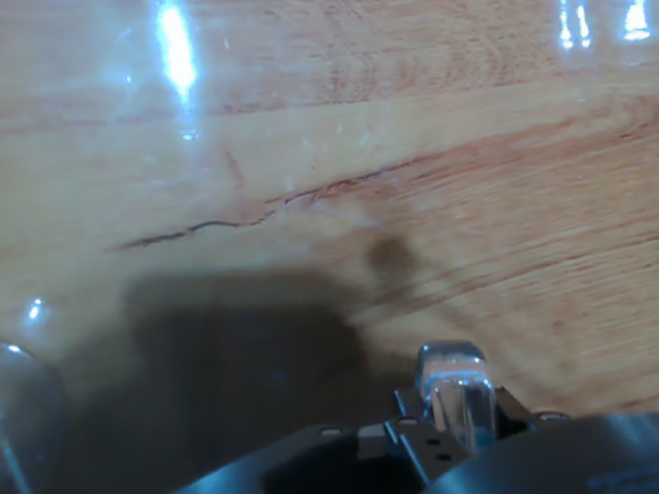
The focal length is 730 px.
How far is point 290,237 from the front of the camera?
373mm

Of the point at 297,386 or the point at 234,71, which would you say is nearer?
the point at 234,71

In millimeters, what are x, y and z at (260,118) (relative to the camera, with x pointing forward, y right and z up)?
(362, -35, 64)

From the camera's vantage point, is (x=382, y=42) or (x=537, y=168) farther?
(x=537, y=168)

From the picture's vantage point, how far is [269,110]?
363 mm

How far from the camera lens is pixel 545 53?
1.280 ft

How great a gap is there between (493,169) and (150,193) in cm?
18.0

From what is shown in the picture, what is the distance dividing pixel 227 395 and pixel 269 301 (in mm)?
53

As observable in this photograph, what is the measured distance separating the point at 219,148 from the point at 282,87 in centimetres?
4.4

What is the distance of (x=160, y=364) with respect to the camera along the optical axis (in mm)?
367

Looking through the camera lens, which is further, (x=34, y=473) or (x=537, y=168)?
(x=537, y=168)

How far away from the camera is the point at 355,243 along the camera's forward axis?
14.99 inches

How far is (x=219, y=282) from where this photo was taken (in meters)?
0.368

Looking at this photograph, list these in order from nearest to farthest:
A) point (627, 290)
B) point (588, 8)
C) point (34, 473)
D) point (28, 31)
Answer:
point (28, 31) → point (34, 473) → point (588, 8) → point (627, 290)

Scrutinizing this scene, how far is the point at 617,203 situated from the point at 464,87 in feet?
0.368

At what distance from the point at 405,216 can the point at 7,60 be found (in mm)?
206

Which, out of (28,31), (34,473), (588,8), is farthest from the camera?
(588,8)

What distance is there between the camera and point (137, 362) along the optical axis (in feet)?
1.195

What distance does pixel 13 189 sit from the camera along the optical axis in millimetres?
342

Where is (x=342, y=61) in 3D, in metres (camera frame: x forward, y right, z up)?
(0.367, 0.007, 0.094)

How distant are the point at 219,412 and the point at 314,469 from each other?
0.262 meters

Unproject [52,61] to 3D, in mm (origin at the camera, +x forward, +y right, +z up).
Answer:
(339, -129, 86)

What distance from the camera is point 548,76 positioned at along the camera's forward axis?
0.392 metres
